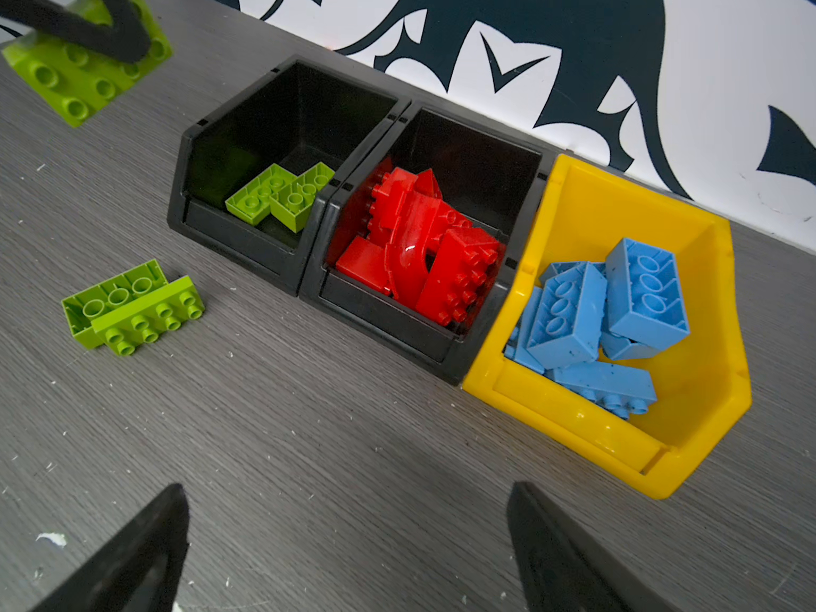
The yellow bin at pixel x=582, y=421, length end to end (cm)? approx. 17.9 centimetres
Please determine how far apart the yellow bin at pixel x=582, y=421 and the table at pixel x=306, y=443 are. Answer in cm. approx. 16.1 centimetres
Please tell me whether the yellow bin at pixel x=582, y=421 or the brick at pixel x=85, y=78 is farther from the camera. the yellow bin
